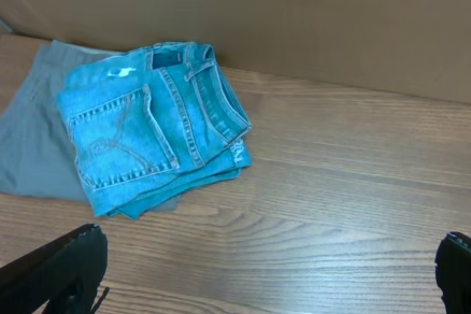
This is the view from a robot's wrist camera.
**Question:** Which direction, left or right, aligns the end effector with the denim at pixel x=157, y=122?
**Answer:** left

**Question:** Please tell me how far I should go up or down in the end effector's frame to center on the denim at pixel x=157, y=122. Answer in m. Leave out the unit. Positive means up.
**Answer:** -0.143

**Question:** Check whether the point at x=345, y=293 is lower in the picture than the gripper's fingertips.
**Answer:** yes

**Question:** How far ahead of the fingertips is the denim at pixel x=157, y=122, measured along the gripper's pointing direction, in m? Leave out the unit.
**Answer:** 0.366

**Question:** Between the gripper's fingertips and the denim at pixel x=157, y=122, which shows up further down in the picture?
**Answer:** the gripper's fingertips

